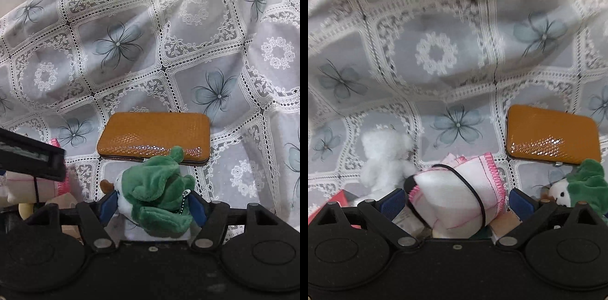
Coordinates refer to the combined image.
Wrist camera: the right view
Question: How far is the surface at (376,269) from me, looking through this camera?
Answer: 1.6 in

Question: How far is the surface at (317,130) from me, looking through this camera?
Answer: 10.2 in

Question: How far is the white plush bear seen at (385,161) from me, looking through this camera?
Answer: 7.2 in

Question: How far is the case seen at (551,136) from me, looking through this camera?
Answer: 8.3 in

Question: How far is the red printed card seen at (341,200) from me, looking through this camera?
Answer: 5.9 in

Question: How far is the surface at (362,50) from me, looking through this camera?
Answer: 5.5 in

